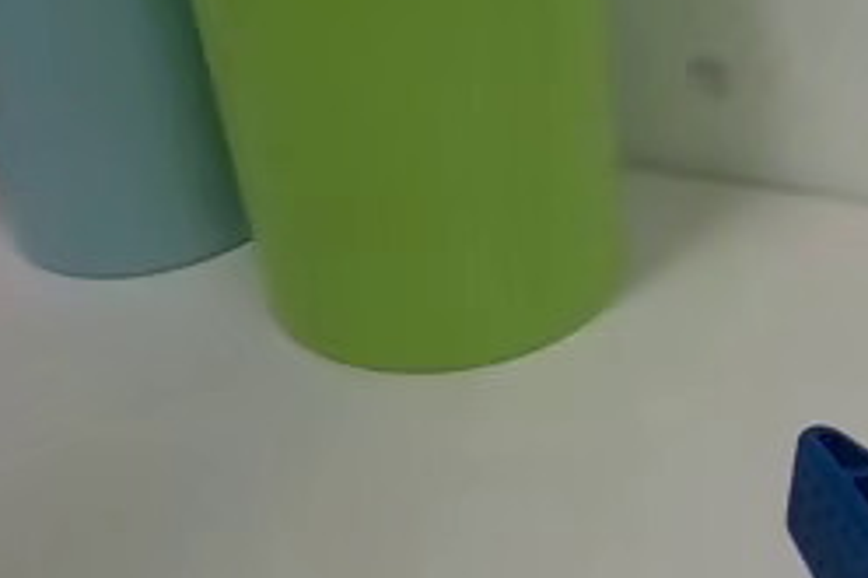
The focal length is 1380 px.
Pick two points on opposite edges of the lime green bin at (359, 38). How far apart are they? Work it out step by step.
Real span ≈ 14.0 cm
Opposite edges: (209, 55), (599, 12)
Span in pixels = √((599 - 209)² + (55 - 12)²) = 392 px
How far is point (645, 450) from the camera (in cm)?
45.7
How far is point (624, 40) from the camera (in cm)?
60.4
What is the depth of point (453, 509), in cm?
44.9
